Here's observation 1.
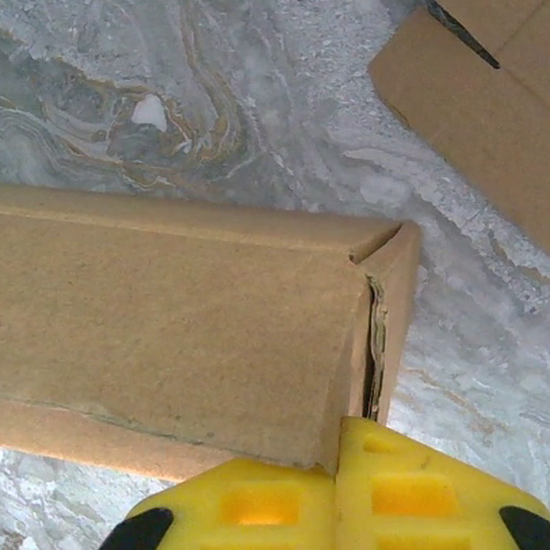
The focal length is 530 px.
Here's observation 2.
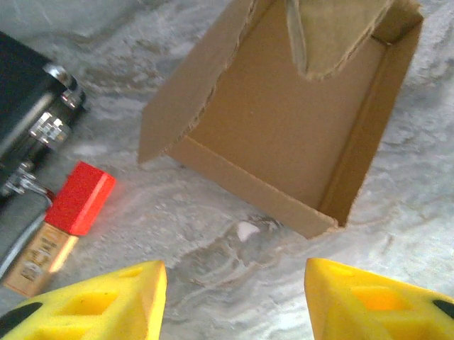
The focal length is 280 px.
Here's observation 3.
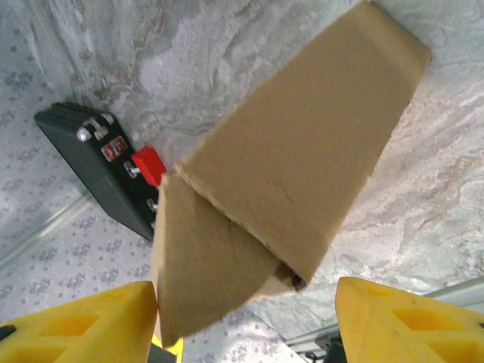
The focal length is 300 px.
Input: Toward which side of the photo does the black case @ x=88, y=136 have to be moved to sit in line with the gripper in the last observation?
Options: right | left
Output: right
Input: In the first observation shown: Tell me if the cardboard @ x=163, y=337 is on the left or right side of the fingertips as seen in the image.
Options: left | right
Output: left
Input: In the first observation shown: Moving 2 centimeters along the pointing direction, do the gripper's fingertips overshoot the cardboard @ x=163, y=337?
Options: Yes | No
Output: Yes
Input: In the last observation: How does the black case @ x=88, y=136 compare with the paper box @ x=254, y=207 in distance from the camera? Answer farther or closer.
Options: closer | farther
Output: farther
